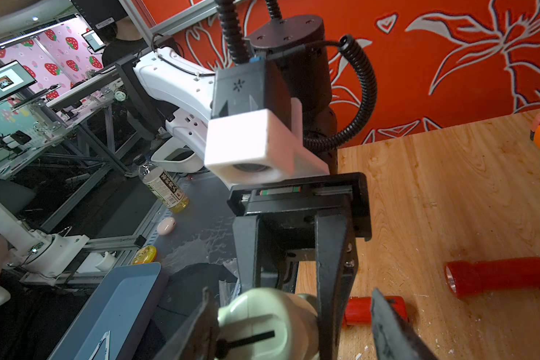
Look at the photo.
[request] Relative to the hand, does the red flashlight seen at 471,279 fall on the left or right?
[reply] right
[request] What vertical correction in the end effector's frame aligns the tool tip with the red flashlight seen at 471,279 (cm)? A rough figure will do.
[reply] 18 down
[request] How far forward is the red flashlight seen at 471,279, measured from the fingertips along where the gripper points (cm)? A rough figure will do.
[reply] 18
